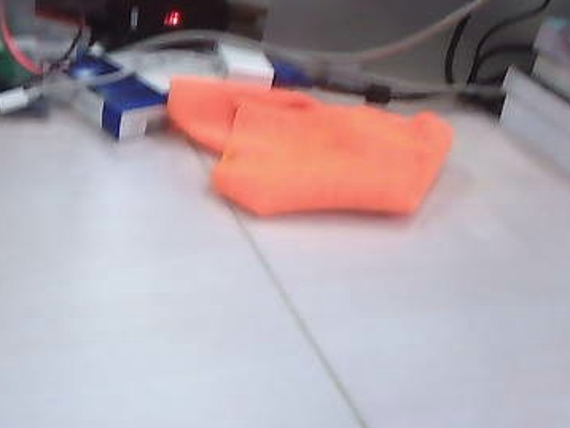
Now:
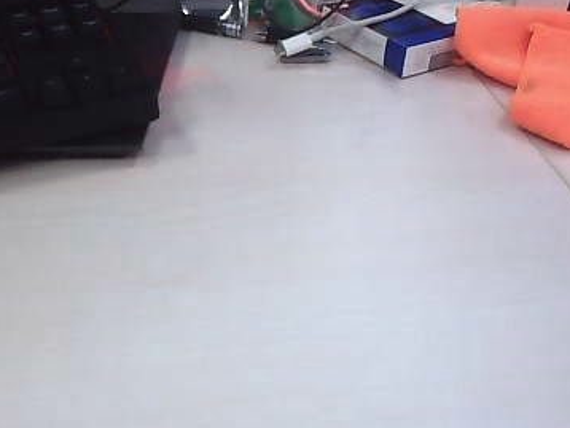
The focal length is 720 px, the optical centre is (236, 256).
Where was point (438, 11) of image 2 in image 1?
[157, 77]
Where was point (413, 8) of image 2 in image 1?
[133, 71]
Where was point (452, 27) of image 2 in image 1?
[166, 96]
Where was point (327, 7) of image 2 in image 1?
[47, 62]
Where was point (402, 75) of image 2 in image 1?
[118, 138]
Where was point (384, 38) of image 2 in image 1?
[101, 101]
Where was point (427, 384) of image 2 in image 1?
out of view
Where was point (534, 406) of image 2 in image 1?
out of view
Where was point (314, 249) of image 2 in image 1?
[4, 322]
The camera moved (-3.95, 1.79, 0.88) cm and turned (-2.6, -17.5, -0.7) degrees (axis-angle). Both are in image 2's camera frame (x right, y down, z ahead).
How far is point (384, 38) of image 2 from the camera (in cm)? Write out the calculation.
In image 1: (101, 101)
Lens distortion: small
Corrected for the turn = (101, 101) rotated by (2.6, 17.5, 0.7) degrees = (325, 68)
Disparity in x = 325 - 384 = -59 px
Pixels from centre = 325 - 236 = 89 px
Depth = (focal length * move right - pixels from centre * move ahead) / disparity = (720 * (-3.95) - 89 * 0.88) / (-59) = (-2844 - 78.32) / (-59) = -2922.32 / (-59) = 49.5 cm
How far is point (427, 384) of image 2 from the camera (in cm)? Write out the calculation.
In image 1: out of view, so can't triangulate
Depth by eye ~ 27.9 cm
